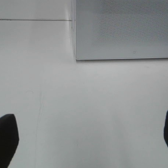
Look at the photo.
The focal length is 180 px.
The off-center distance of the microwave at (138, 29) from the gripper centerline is 5 inches to the right.
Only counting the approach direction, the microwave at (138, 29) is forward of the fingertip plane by 16 inches.
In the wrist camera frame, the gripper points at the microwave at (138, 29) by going up.
